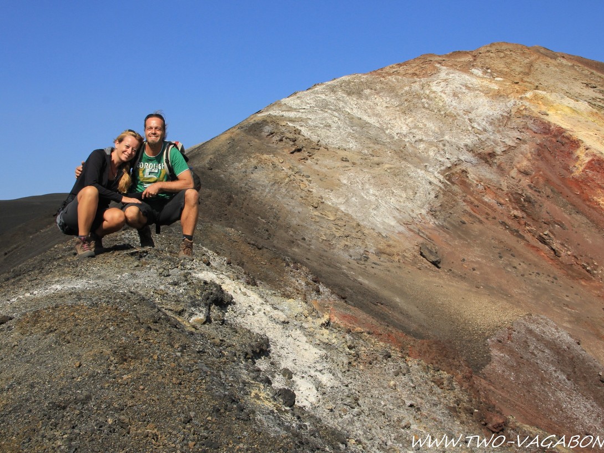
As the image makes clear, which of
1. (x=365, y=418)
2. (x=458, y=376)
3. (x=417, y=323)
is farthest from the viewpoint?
(x=417, y=323)

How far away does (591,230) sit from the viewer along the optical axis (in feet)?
46.5

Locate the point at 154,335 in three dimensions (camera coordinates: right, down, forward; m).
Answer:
(-1.21, 0.89, 4.99)

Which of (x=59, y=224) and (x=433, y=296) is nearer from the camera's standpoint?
(x=59, y=224)

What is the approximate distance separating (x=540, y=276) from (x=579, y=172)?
393 cm

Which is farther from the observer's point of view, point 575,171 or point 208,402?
point 575,171

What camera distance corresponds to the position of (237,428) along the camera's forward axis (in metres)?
4.27

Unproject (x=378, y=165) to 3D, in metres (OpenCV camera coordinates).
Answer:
(1.77, -1.42, 14.06)

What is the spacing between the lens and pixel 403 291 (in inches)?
388

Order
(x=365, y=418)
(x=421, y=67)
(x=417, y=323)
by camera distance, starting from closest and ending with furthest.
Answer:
(x=365, y=418) → (x=417, y=323) → (x=421, y=67)

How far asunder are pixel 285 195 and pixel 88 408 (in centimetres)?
809

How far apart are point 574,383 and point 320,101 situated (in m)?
9.64

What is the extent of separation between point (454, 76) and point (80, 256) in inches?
544

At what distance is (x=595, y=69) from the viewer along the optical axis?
793 inches

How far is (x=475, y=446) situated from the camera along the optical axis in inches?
235

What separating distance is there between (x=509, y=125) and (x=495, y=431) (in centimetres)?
1130

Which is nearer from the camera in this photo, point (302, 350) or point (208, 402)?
point (208, 402)

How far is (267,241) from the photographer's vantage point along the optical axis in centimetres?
968

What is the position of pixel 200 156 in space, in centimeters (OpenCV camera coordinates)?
(-212, -145, 1268)

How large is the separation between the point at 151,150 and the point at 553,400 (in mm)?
6286

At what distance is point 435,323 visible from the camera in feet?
29.7

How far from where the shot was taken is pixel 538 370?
350 inches

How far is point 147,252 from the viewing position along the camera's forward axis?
6538 millimetres
